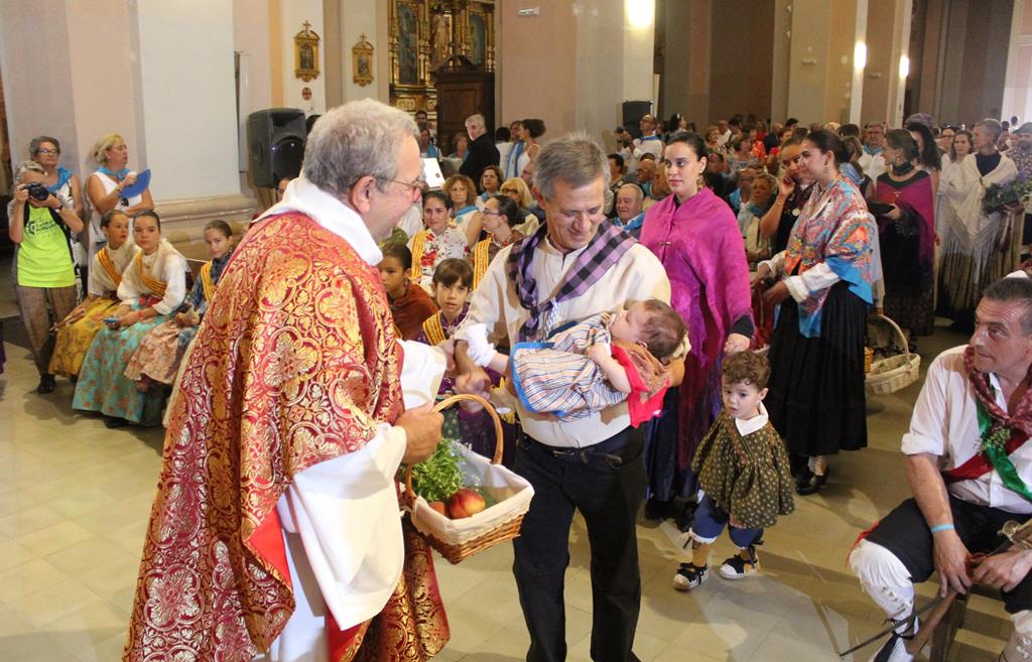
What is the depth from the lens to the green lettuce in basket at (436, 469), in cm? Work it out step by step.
Edge pixels: (445, 437), (445, 502)
True span parallel to the image plane ~ 16.5 cm
Span in the image = 502 - 437 = 65 px
Focal length ~ 940 px
Depth = focal length * true span / span in the image = 940 * 16.5 / 65 = 238.6 cm
